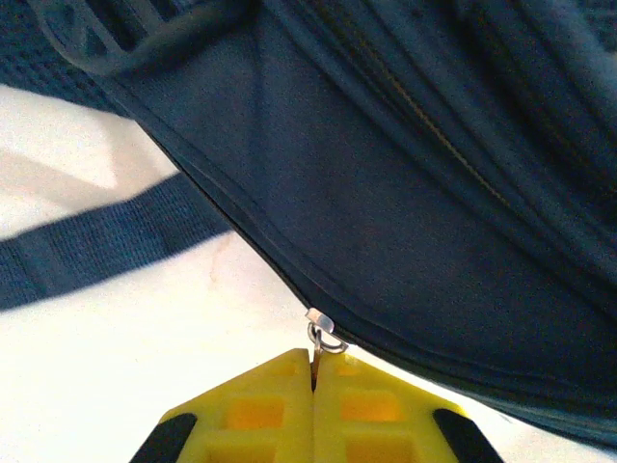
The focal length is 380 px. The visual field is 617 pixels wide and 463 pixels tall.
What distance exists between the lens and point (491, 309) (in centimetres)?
10.3

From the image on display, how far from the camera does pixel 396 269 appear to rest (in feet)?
0.351

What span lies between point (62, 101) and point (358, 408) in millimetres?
132

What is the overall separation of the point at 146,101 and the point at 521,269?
122 mm

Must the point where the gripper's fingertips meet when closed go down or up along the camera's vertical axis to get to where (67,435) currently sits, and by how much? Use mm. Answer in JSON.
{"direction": "down", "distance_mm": 48}

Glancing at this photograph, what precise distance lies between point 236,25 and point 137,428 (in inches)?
5.91

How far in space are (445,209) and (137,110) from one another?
0.098m

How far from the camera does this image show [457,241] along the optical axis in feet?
0.350

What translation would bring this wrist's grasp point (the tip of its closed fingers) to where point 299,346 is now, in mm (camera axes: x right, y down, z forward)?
(-5, 7, 41)

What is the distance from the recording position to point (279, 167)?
0.375 ft

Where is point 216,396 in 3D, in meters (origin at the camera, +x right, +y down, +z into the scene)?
(-0.017, 0.031, 0.069)

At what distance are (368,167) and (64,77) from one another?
0.102 m

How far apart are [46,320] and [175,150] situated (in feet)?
0.282

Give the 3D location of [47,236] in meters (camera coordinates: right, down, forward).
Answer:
(-0.093, 0.003, 0.133)

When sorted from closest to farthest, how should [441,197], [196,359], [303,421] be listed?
[303,421] → [441,197] → [196,359]

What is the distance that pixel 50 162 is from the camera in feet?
0.427

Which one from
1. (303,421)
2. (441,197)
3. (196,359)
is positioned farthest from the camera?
(196,359)

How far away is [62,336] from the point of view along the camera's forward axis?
0.142 m

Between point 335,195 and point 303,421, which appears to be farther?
point 335,195

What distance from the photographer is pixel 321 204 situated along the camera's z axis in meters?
0.112

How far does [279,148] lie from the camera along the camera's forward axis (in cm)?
11.4

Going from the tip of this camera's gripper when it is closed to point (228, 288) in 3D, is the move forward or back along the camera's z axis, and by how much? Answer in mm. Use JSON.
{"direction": "forward", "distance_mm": 40}

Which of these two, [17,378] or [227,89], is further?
[17,378]

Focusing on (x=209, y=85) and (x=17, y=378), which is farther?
(x=17, y=378)

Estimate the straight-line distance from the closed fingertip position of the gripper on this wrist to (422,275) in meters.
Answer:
0.039

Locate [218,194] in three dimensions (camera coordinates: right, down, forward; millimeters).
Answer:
(-28, -11, 118)

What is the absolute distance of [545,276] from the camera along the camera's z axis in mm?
104
